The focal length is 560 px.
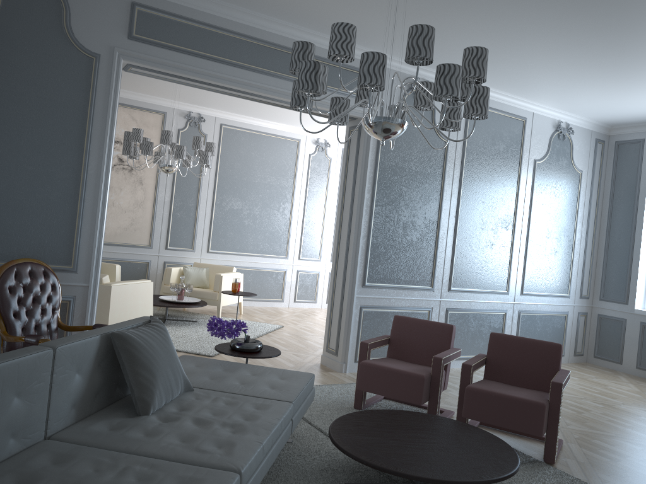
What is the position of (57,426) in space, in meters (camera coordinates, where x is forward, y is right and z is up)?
(1.96, -0.93, -0.68)

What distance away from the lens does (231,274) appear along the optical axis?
23.3ft

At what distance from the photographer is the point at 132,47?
12.4 feet

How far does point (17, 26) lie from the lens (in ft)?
11.2

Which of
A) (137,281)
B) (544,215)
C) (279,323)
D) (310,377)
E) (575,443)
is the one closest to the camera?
(310,377)

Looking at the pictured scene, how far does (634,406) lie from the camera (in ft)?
15.3

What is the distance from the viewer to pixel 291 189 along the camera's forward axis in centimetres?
853

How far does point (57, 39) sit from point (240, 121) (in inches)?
179

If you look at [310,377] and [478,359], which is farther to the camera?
[478,359]

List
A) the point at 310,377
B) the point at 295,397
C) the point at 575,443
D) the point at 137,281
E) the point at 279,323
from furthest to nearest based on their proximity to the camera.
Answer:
the point at 279,323 > the point at 137,281 > the point at 575,443 > the point at 310,377 > the point at 295,397

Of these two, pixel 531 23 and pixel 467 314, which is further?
pixel 467 314

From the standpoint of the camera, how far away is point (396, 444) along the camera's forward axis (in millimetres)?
2535

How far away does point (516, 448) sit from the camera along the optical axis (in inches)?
132

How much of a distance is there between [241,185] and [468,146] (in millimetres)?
3750

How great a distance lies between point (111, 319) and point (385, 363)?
247cm

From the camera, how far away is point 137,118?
733cm

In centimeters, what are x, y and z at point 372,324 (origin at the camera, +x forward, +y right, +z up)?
(491, 43, -81)

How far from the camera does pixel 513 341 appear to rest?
11.9 ft

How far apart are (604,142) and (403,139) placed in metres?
2.94

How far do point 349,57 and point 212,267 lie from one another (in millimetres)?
5348

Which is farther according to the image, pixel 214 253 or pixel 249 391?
pixel 214 253

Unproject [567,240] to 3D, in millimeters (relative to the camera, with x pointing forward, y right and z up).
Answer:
(6228, 2722, -91)

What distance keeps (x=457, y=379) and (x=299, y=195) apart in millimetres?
4358
